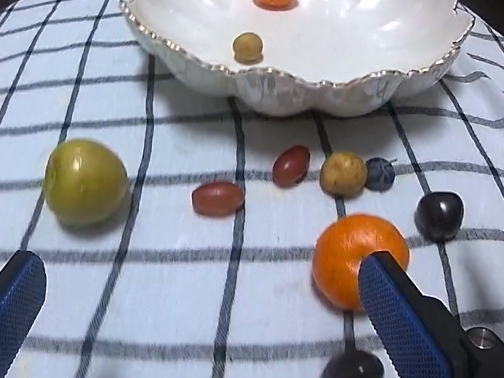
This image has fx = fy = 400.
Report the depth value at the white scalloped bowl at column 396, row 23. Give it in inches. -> 12.9 inches
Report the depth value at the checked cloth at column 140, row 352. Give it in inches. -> 6.7 inches
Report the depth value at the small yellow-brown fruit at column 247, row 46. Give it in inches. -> 11.9 inches
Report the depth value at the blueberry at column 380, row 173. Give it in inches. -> 8.8 inches
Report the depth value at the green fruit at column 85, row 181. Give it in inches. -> 7.9 inches
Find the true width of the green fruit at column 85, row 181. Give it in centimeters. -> 4.8 centimeters
